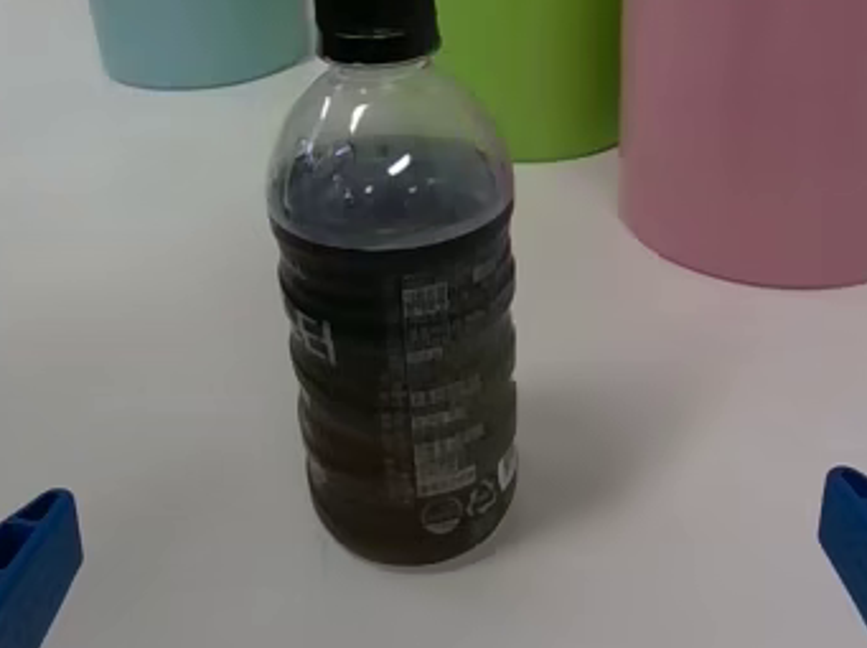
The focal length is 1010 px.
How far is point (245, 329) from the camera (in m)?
0.430
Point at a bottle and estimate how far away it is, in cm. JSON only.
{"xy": [390, 209], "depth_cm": 25.2}
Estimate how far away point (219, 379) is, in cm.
40.0
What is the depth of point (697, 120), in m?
0.427
